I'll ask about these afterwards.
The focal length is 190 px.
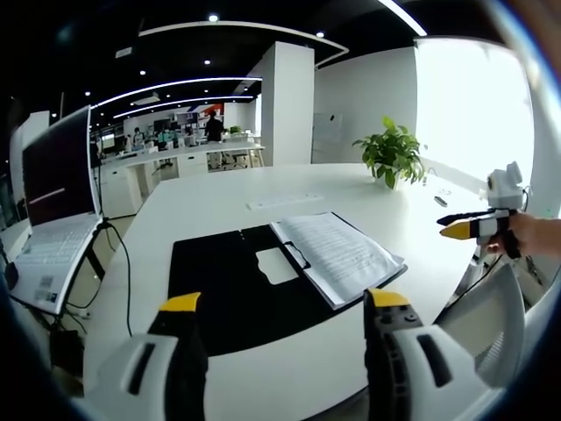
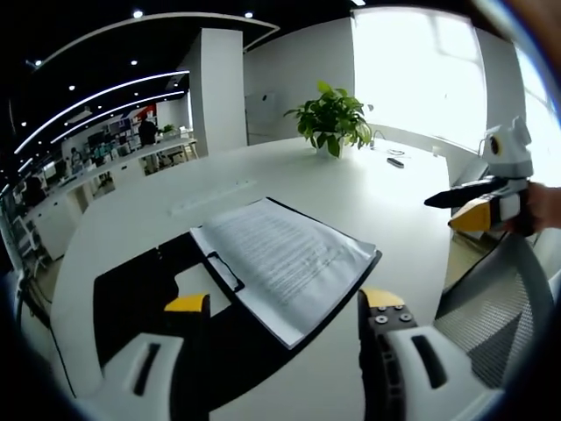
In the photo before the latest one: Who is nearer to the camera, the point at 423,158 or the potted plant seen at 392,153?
The potted plant seen at 392,153
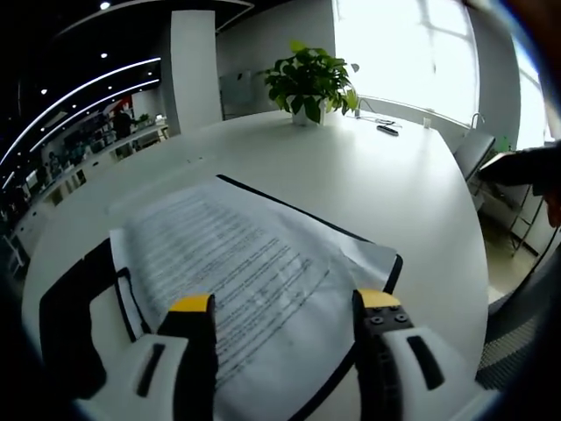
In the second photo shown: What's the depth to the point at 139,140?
3.12 m
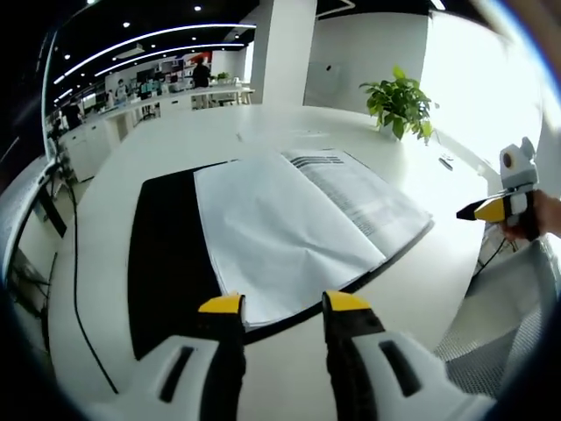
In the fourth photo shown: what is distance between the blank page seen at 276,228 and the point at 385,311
0.17 m
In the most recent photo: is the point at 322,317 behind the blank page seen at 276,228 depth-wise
No
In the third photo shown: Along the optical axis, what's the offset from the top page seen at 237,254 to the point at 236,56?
2.25 m
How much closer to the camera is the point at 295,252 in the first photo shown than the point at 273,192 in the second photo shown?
0.12 m
